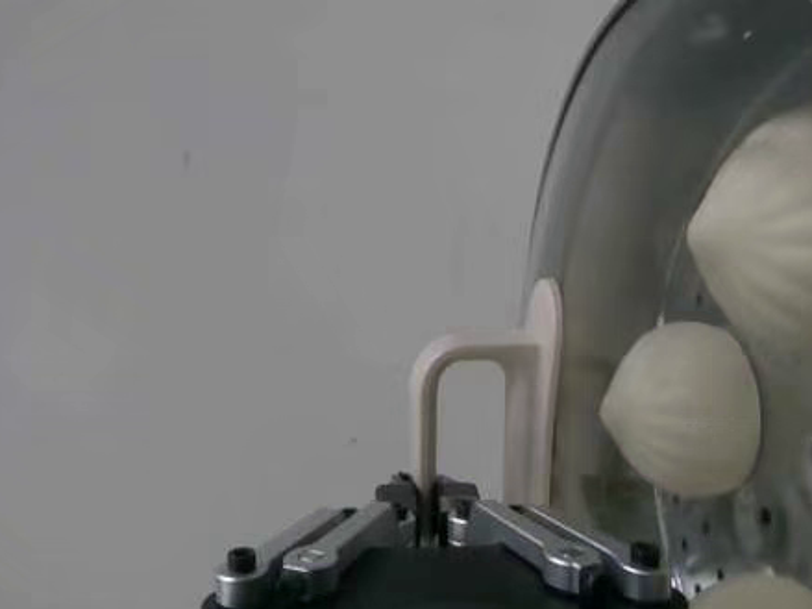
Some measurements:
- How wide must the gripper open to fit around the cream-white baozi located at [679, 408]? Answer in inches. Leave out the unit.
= 2.6
